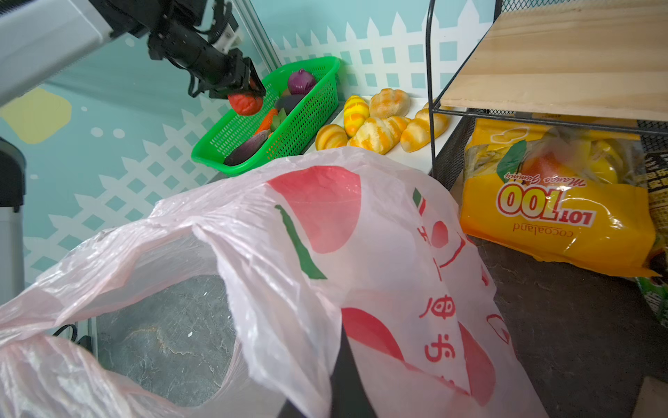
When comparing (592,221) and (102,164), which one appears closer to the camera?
(592,221)

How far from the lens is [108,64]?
1.679ft

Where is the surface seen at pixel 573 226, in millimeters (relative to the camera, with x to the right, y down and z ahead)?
(209, 21, 199)

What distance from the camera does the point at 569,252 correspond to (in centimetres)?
19.9

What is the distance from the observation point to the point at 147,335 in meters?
0.403

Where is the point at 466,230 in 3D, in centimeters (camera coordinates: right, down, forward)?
(13.9, 2.9, 23.6)

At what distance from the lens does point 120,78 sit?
1.740ft

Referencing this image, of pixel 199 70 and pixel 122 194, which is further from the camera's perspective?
pixel 122 194

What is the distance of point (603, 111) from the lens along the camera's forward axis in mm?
147

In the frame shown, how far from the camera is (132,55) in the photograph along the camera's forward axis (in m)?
0.532

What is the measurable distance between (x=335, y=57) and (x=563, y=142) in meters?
0.471

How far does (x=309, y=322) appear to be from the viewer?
0.249ft

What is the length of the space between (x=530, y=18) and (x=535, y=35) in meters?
0.035

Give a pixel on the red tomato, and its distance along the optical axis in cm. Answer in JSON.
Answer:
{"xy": [245, 105], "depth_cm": 49.5}

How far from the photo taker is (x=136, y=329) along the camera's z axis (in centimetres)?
42.4

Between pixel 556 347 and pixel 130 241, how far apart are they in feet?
1.096

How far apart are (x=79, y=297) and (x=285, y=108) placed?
1.859ft

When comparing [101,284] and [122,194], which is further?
[122,194]
